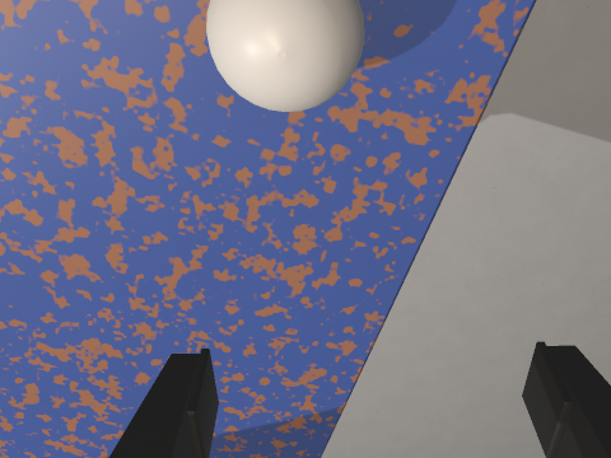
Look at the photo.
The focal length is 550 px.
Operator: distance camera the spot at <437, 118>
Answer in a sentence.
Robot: Measured from the camera, the spot at <437, 118> is 0.248 m away.
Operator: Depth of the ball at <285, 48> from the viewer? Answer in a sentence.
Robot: The range from the camera to the ball at <285, 48> is 0.177 m.
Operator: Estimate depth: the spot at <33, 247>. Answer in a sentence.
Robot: The range from the camera to the spot at <33, 247> is 0.294 m.
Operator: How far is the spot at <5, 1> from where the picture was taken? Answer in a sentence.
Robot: The spot at <5, 1> sits 0.226 m from the camera.
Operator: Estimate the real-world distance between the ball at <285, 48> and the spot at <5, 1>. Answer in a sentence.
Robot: The straight-line distance between the ball at <285, 48> and the spot at <5, 1> is 0.127 m.
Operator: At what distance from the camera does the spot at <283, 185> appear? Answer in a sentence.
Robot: Along the camera's viewing axis, the spot at <283, 185> is 0.269 m out.
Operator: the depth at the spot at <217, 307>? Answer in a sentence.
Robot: In camera coordinates, the spot at <217, 307> has a depth of 0.314 m.
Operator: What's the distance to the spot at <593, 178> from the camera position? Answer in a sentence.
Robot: The camera sees the spot at <593, 178> at a depth of 1.112 m.
